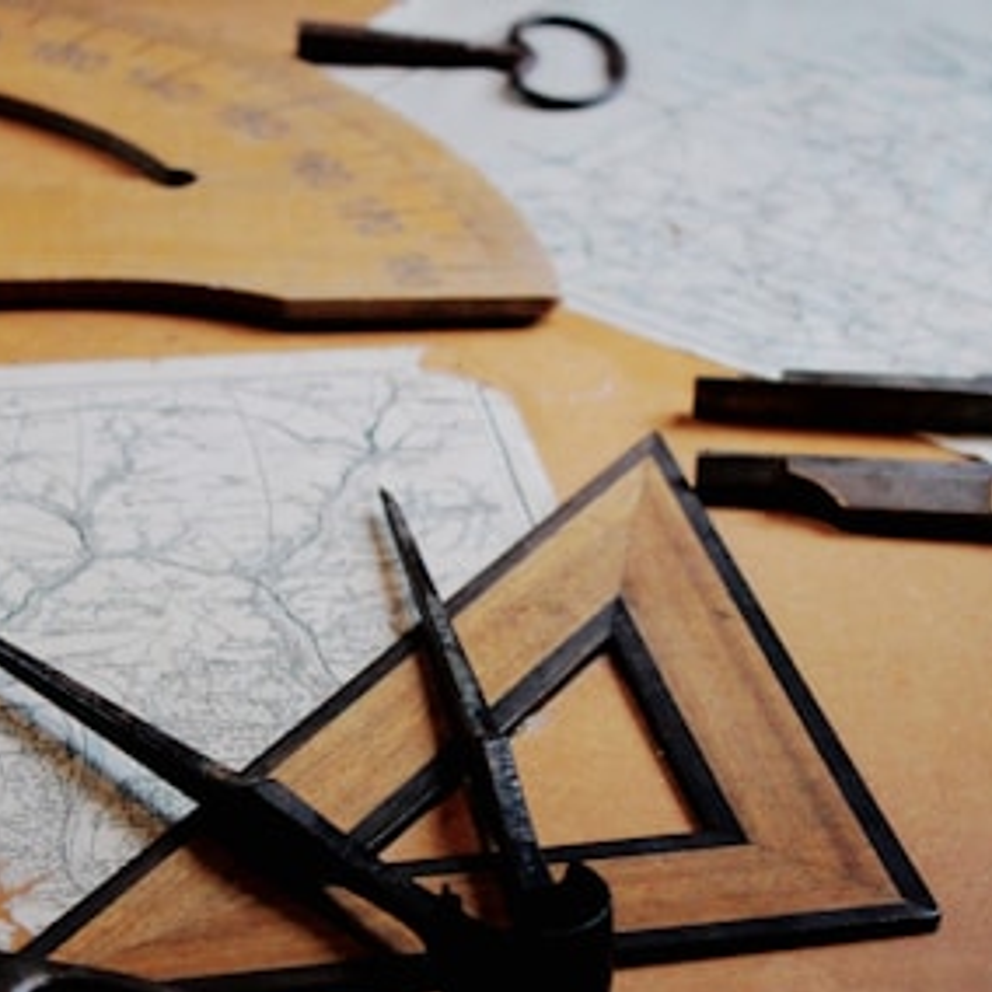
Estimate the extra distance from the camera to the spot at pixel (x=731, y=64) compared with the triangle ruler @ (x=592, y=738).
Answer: 31.4 cm.
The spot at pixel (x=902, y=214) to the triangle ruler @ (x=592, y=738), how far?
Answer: 28.7 cm.
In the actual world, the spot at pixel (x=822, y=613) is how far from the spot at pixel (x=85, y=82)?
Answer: 29.7 cm.
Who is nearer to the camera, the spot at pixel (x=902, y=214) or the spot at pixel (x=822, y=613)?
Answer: The spot at pixel (x=822, y=613).
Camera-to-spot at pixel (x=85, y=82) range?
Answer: 92.2 cm.
